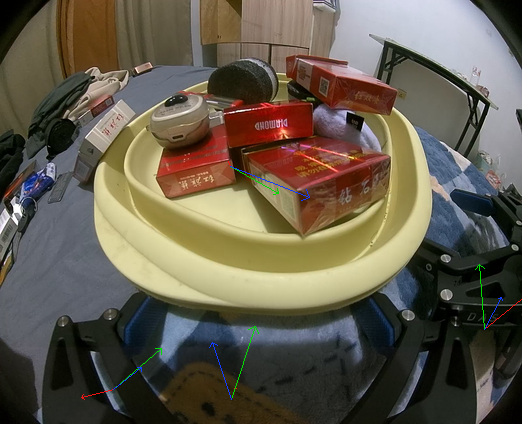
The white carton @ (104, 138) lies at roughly 109 millimetres from the camera.
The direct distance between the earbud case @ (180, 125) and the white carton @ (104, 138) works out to 64 millimetres.
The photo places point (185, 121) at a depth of 112 millimetres.
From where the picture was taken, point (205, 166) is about 116 millimetres away.
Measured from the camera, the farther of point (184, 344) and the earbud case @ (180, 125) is the earbud case @ (180, 125).
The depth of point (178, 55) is 1138 millimetres.
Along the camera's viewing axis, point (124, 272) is 66 millimetres out.
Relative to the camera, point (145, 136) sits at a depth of 148 millimetres.
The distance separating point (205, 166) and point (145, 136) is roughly 85 millimetres.
